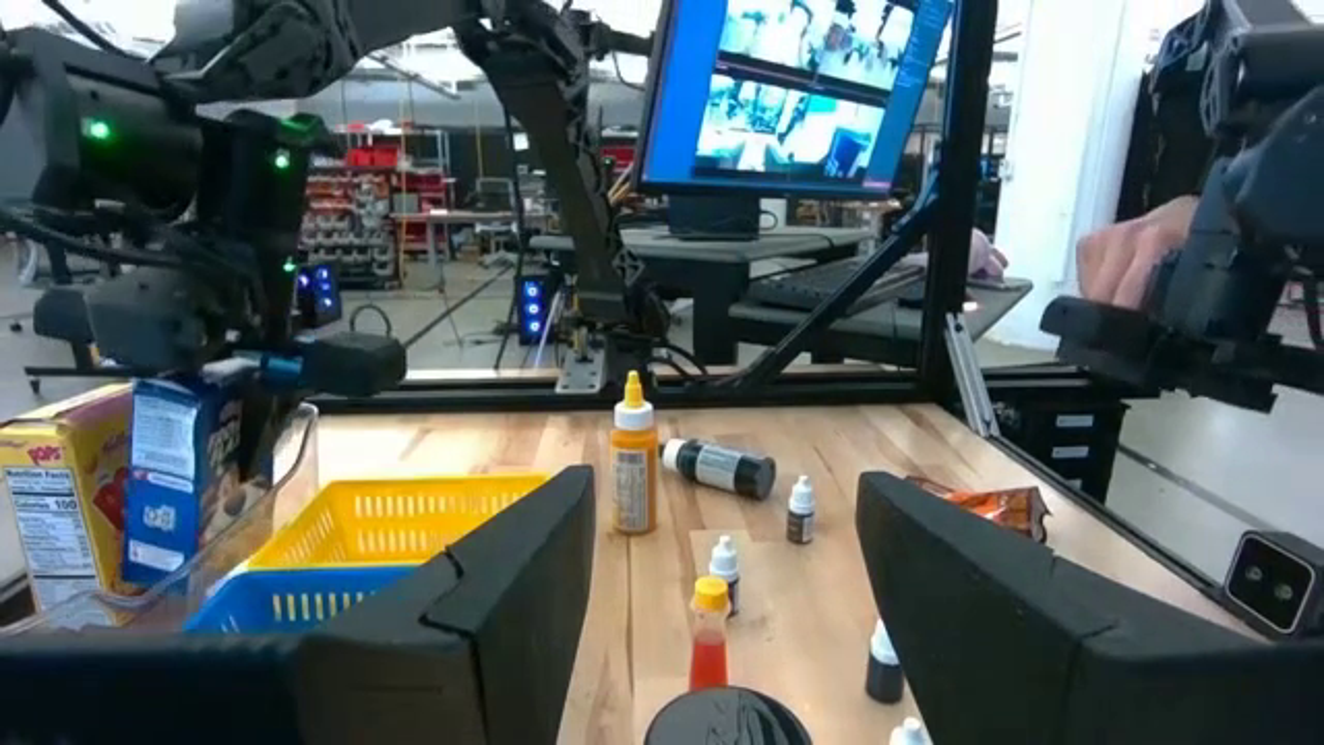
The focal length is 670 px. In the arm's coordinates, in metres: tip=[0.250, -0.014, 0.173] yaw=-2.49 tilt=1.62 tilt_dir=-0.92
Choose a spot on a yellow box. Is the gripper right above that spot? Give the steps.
Yellow box: at (58, 516)
Going straight down, the gripper lands: below the image
Offset right in the image ≈ -0.317 m
Offset up in the image ≈ 0.198 m
Image right, in the arm's axes = (cos(yaw), sin(yaw)) = (cos(-2.49), sin(-2.49)) = (-0.795, -0.606)
Image up, in the arm's axes = (-sin(yaw), cos(yaw)) = (0.606, -0.795)
Move = offset right × image right + offset up × image up = -0.317 × (-0.795, -0.606) + 0.198 × (0.606, -0.795) = (0.372, 0.035) m
New position = tip + move = (0.250, -0.014) + (0.372, 0.035) = (0.622, 0.021) m
Length of the move = √(0.372² + 0.035²) = 0.374 m
Lined up (within 0.02 m)? 0.374 ≥ 0.02, so no
